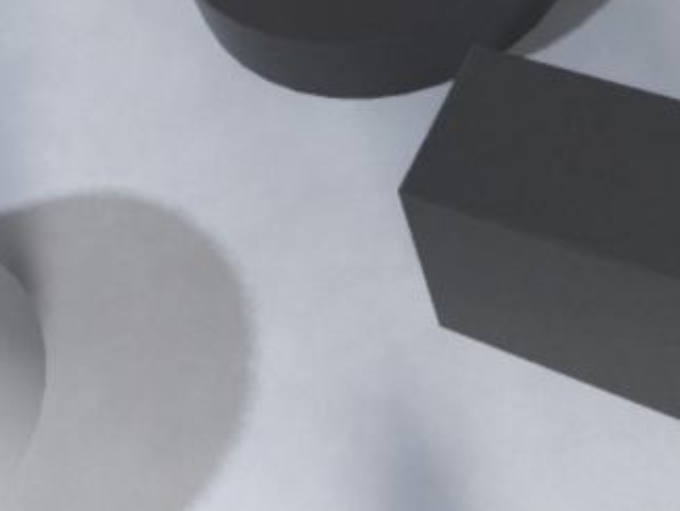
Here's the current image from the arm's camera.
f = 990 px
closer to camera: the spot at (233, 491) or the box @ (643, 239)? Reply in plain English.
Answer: Of the box @ (643, 239) and the spot at (233, 491), the one nearer the lens is the box @ (643, 239).
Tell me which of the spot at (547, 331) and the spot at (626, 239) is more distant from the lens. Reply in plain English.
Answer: Of the spot at (547, 331) and the spot at (626, 239), the more distant from the viewpoint is the spot at (547, 331).
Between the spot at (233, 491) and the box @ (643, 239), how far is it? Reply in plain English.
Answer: The estimated distance from the spot at (233, 491) to the box @ (643, 239) is 11.1 cm.
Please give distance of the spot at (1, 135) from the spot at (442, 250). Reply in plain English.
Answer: Going straight from the spot at (1, 135) to the spot at (442, 250) covers 15.2 cm.
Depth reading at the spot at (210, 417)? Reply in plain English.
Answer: The estimated depth of the spot at (210, 417) from the camera is 22.9 cm.
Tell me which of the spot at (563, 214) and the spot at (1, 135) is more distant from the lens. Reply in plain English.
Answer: Of the spot at (563, 214) and the spot at (1, 135), the one sitting further away is the spot at (1, 135).
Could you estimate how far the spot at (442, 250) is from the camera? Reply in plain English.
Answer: The estimated depth of the spot at (442, 250) from the camera is 18.5 cm.
